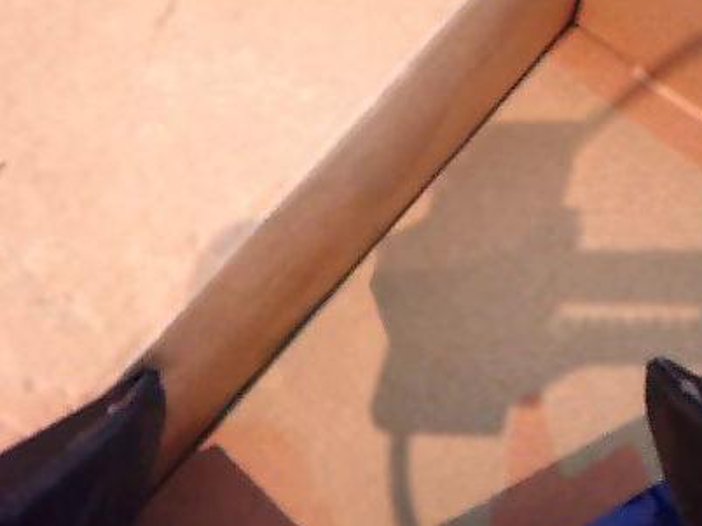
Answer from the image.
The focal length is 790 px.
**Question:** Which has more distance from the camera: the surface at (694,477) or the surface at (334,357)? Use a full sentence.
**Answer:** Comparing the surface at (694,477) and the surface at (334,357), the more distant object is the surface at (334,357).

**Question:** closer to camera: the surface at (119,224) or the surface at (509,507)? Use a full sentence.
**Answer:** Measured from the camera, the closer of the surface at (119,224) and the surface at (509,507) is the surface at (119,224).

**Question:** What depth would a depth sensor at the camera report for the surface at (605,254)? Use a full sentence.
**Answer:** By my estimate, the surface at (605,254) is 17.8 centimetres from the camera.

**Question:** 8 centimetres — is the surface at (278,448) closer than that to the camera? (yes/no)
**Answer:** no

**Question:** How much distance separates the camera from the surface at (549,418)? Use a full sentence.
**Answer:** The camera is separated from the surface at (549,418) by 17.6 centimetres.

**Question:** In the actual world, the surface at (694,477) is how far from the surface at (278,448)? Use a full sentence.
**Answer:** Taking depth into account, the surface at (694,477) and the surface at (278,448) are 9.9 centimetres apart.

